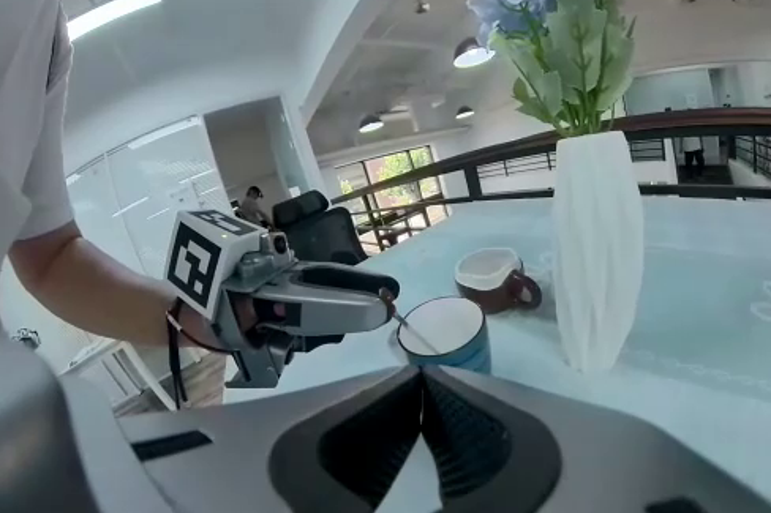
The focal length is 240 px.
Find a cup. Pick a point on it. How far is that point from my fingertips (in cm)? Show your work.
Where the fingertips would meet: pixel (405, 356), depth: about 10.7 cm
Cup: pixel (446, 337), depth: about 18.3 cm
Forward = object depth - fingertip depth = 18.3 - 10.7 = 7.6 cm
Right of the fingertips: about 2.8 cm
Down from the fingertips: about 2.1 cm
Total distance = sqrt(forward^2 + right^2 + down^2) = sqrt(7.6^2 + 2.8^2 + 2.1^2) = 8.4 cm
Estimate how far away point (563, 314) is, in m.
0.191
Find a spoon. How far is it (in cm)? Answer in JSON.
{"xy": [408, 330], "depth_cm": 20.4}
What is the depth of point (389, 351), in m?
0.329
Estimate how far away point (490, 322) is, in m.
0.311
